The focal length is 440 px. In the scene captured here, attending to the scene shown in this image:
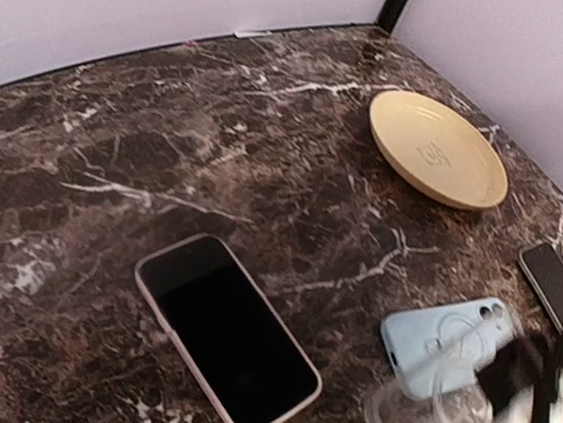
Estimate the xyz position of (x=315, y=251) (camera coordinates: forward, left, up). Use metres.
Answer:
(0.382, -0.030, -0.034)

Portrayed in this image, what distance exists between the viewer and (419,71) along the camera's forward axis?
70.6 cm

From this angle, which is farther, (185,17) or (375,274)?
(185,17)

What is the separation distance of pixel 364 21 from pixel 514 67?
0.300m

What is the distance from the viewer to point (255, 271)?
0.350 metres

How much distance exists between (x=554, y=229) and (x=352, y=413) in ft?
1.419

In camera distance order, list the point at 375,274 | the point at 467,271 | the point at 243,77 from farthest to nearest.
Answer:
the point at 243,77
the point at 467,271
the point at 375,274

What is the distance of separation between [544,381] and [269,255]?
247 millimetres

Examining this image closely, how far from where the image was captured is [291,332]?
12.25 inches

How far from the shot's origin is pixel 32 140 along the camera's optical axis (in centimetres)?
36.6

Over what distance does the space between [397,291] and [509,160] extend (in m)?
0.372

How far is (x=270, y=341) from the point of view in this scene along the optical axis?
30.1cm

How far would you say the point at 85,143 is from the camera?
0.383 meters

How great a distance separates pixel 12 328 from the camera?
257 millimetres

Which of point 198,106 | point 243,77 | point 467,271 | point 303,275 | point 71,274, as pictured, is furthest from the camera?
point 243,77

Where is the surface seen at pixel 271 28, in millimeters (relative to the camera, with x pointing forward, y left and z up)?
(668, 12, 293)

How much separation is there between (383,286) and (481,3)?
1.996ft

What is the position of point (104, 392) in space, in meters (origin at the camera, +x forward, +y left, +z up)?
(0.253, 0.114, -0.117)

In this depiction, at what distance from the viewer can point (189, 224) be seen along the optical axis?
1.181ft

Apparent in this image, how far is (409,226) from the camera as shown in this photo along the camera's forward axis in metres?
0.440

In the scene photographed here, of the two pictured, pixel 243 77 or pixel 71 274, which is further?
pixel 243 77

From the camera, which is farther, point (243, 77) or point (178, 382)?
point (243, 77)

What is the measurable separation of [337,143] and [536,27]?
1.528 feet
